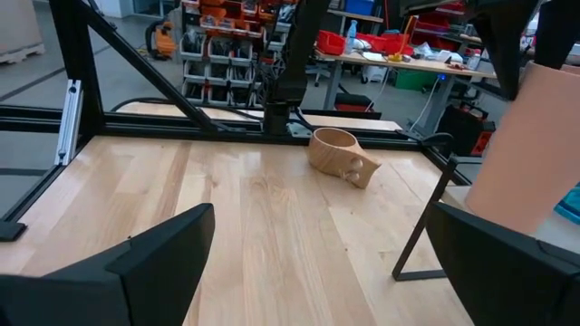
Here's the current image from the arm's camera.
Viewing this image upside down (turned, not mirrored), which side of the wooden handled mug is the orange cup on, left or right? left
If you packed items into a bag while scanning the picture left to right, would the orange cup go in after the wooden handled mug? yes
